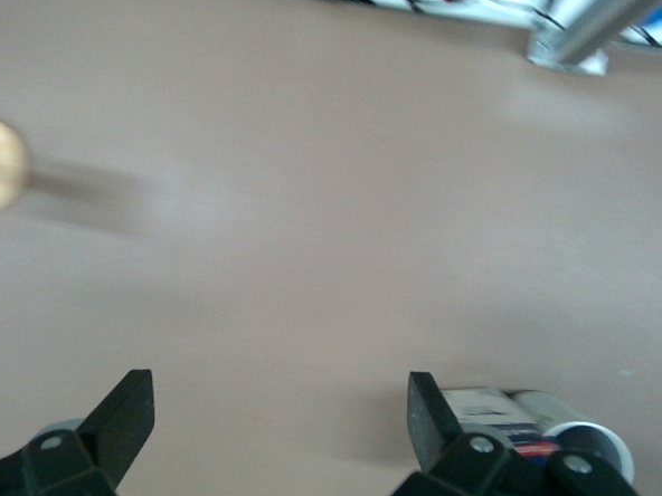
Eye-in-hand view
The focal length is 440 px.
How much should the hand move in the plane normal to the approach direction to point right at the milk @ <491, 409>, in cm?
right by 19.6, then down by 13.9

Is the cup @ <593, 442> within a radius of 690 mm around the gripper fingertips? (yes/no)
yes

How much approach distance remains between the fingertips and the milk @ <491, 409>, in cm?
26.0

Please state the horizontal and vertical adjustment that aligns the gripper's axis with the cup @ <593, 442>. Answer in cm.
right by 27.9, then down by 15.5

